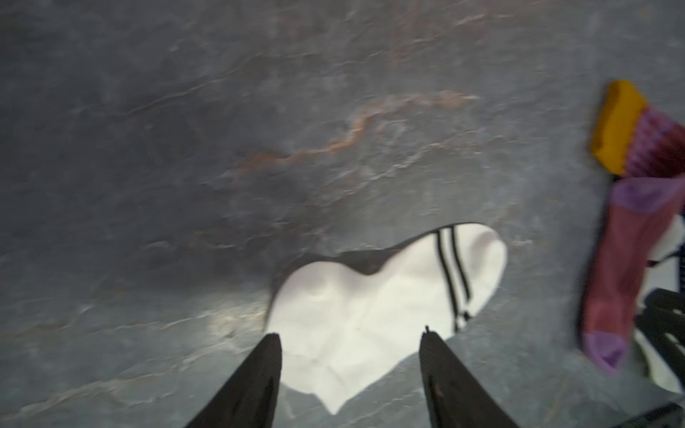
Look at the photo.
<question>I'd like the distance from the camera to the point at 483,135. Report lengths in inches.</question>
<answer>7.3 in</answer>
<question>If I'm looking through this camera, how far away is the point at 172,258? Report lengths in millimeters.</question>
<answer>130 mm</answer>
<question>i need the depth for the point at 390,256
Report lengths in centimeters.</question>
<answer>16.9 cm</answer>
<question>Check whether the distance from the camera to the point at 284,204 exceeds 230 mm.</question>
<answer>No</answer>
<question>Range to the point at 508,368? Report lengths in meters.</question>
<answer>0.211 m</answer>
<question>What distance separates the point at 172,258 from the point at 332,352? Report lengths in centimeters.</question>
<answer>11.1 cm</answer>
